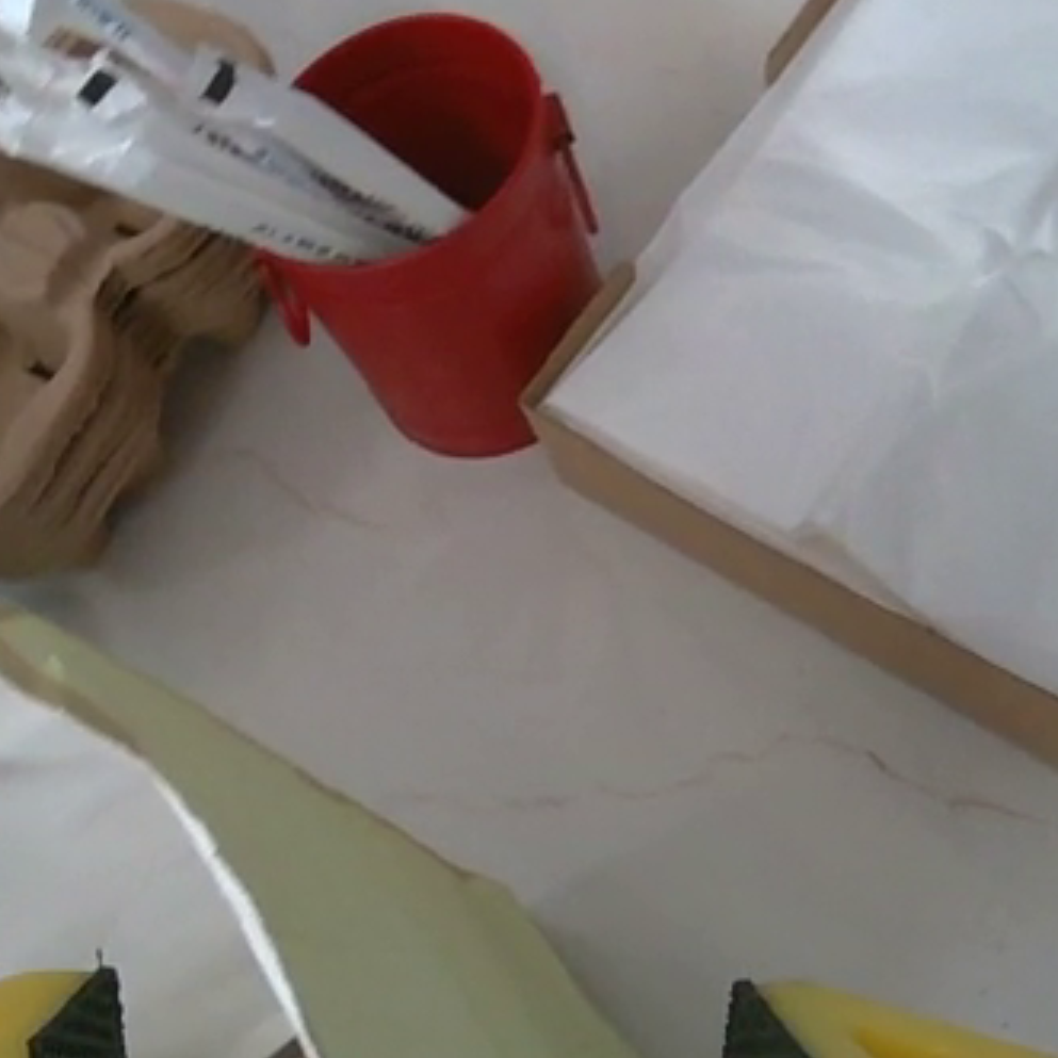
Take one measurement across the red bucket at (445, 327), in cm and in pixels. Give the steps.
Actual size ≈ 13.8 cm
Opposite edges: (403, 433), (475, 21)
Apparent size = √((475 − 403)² + (433 − 21)²) = 418 px
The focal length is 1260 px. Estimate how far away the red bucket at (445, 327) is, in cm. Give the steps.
Distance from the camera = focal length × actual size ÷ apparent size = 1260 × 13.8 ÷ 418 = 41.6 cm
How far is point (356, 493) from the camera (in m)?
0.464
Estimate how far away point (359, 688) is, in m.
0.433
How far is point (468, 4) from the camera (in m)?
0.546
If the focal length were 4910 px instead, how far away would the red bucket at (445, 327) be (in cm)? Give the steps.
Distance from the camera = focal length × actual size ÷ apparent size = 4910 × 13.8 ÷ 418 = 162.1 cm
